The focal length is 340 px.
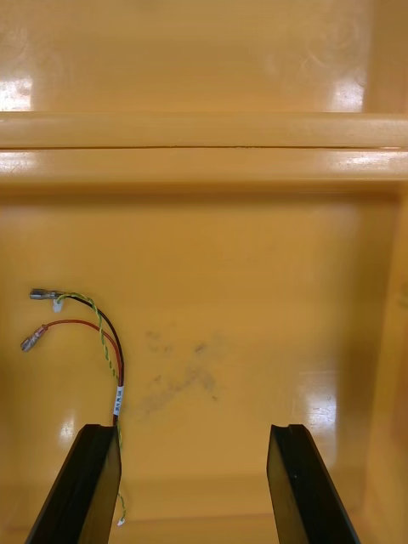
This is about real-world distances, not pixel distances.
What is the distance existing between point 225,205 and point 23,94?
0.14 meters

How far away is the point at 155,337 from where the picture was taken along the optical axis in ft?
0.79

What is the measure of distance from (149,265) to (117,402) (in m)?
0.11

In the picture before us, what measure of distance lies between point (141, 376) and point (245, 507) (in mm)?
149

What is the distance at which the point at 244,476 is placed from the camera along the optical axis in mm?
271

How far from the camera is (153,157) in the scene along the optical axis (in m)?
0.15

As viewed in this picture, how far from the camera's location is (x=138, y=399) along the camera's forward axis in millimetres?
250

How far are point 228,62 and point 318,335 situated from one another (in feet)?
0.64

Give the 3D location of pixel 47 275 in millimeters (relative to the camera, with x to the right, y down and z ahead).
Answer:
(-101, 3, 226)

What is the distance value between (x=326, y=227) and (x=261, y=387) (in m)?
0.13

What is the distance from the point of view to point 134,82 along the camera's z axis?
0.664 feet

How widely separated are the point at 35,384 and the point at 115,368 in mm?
60

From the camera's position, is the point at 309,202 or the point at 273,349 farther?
the point at 273,349

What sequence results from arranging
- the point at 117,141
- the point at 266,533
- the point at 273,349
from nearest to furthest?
the point at 117,141, the point at 273,349, the point at 266,533

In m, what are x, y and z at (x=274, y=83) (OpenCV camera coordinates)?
(0.049, -0.117, 0.207)

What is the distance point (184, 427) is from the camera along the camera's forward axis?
0.844ft

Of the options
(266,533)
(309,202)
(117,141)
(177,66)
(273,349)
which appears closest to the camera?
(117,141)

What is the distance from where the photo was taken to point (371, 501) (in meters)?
0.27

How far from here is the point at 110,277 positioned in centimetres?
22.8

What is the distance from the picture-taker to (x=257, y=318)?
0.24 meters

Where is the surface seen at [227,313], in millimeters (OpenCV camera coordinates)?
(22, 29, 239)

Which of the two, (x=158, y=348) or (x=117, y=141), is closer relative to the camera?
(x=117, y=141)

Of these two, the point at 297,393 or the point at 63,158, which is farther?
the point at 297,393
